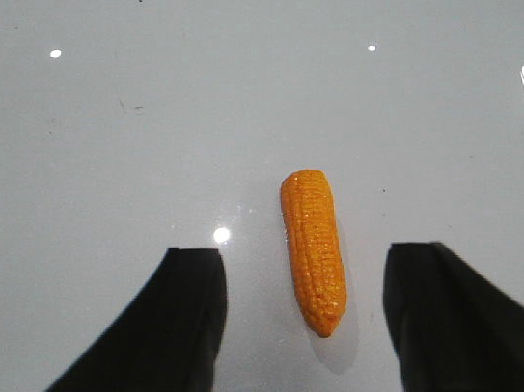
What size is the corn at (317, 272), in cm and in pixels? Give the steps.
True size ≈ 13.1 cm
Edge pixels: (302, 171), (327, 336)
Size in the image = √((327 - 302)² + (336 - 171)²) = 167 px
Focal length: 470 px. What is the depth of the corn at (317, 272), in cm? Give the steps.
Distance = focal length · true size / size in the image = 470 · 13.1 / 167 = 36.9 cm
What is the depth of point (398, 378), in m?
0.329
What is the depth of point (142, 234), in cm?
41.3
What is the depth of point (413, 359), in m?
0.088
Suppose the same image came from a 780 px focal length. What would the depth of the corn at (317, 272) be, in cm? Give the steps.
Distance = focal length · true size / size in the image = 780 · 13.1 / 167 = 61.2 cm
